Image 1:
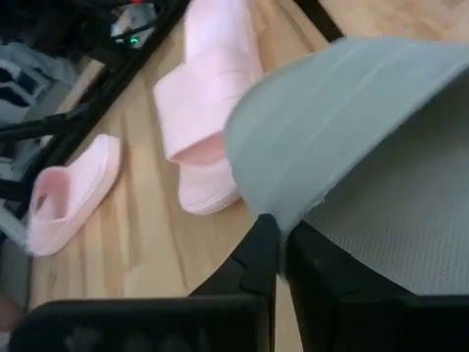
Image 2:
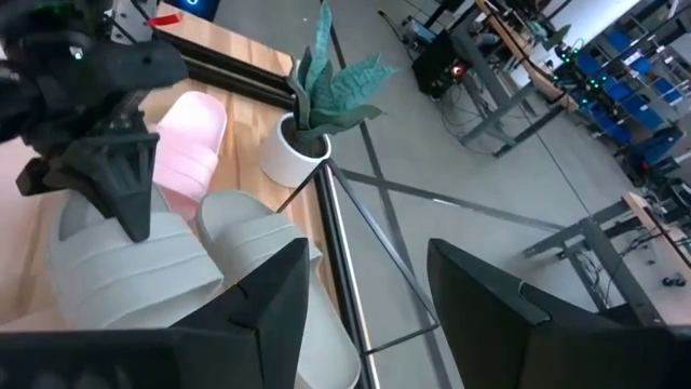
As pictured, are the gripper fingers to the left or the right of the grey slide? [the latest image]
right
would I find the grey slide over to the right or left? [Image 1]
right
